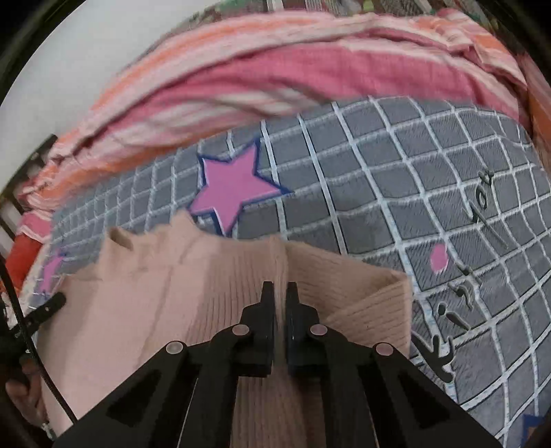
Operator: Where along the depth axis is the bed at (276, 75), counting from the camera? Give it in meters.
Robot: Approximately 0.193 meters.
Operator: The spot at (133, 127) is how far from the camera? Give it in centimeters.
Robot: Approximately 25.0 centimeters.
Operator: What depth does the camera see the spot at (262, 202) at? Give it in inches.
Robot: Approximately 7.7 inches.
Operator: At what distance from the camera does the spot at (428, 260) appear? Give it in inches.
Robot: Approximately 4.7 inches.
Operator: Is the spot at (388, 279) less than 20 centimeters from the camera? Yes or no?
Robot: Yes.
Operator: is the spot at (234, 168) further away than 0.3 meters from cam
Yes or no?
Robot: No.
